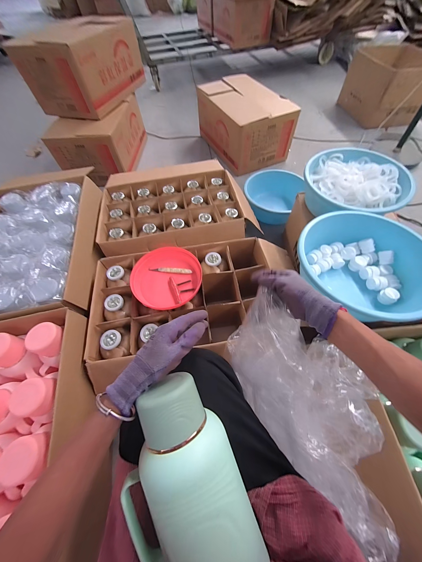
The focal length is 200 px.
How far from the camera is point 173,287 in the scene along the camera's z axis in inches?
26.77

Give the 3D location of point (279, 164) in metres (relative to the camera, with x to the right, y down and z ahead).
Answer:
(0.473, -0.808, 1.423)

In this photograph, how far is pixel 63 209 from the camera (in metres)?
0.845

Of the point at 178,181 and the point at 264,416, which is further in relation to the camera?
the point at 178,181

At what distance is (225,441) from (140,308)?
50.4 cm

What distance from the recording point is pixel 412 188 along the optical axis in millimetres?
695

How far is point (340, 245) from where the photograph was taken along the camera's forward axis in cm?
69.5

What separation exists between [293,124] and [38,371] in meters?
1.704

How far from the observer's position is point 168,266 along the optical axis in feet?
2.413

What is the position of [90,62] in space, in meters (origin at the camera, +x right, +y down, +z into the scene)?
(-0.620, -1.125, 1.054)

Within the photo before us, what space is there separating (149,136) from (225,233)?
4.293 feet

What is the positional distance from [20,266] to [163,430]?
0.754m

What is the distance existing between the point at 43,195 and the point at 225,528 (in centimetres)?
116.9

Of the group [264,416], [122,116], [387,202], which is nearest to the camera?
[264,416]

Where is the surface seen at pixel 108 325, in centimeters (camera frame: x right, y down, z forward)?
(-32.6, 14.1, 65.4)

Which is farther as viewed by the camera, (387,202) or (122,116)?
(122,116)

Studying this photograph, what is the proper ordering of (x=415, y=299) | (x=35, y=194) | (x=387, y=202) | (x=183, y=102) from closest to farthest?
(x=415, y=299) → (x=387, y=202) → (x=35, y=194) → (x=183, y=102)

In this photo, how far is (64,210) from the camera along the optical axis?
842mm

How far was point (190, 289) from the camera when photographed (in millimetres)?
685

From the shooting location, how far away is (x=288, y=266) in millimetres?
796

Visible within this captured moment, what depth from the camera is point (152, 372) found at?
0.949 ft

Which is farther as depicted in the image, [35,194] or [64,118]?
[64,118]

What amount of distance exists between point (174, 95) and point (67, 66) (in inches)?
57.57
